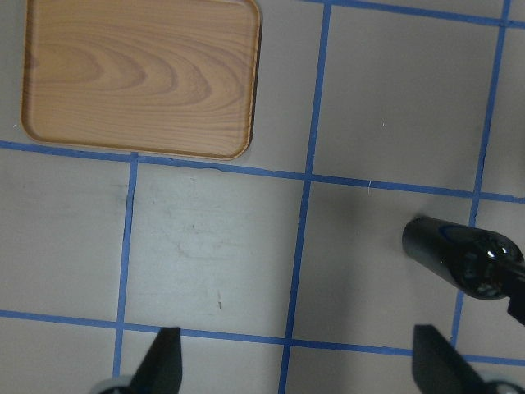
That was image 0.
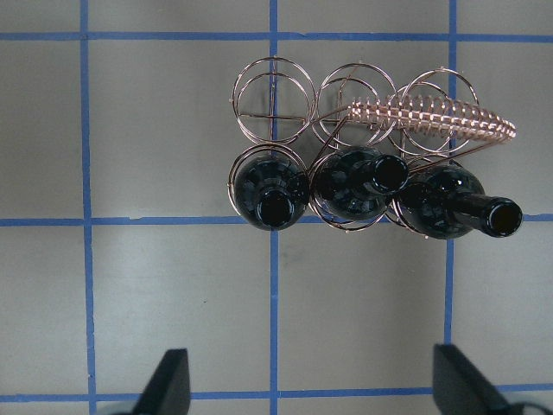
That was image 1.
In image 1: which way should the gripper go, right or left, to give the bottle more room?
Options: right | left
left

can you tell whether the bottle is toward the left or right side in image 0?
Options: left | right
right

